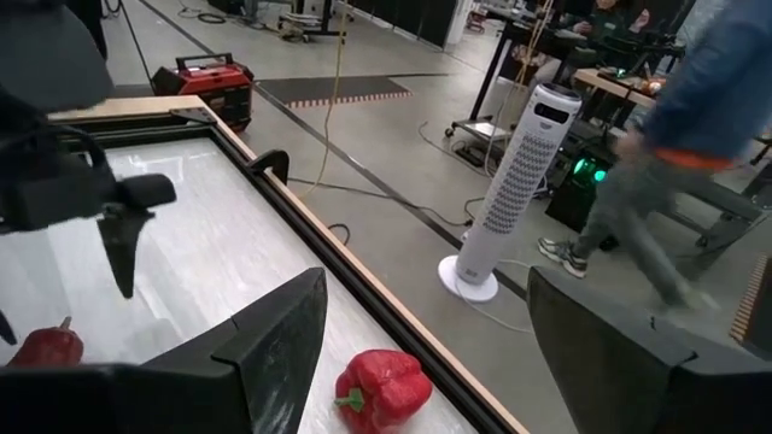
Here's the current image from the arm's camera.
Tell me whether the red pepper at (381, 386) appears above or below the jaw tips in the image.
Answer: below
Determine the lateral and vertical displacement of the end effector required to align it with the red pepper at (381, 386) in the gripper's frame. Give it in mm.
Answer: left: 19 mm / down: 193 mm
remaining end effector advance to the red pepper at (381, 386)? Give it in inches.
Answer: approximately 6.5 in
